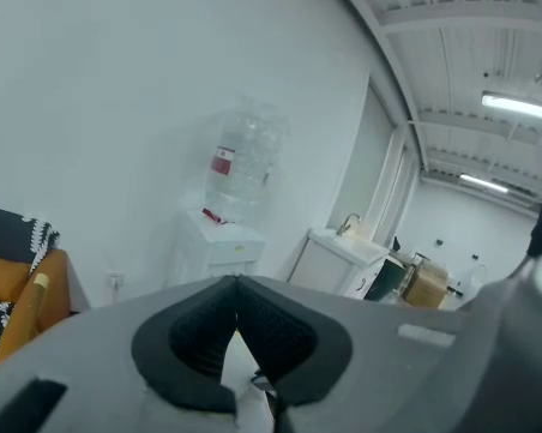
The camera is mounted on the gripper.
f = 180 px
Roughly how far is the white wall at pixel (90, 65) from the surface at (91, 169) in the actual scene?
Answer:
0.422 m
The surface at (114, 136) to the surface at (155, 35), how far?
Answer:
0.461 m
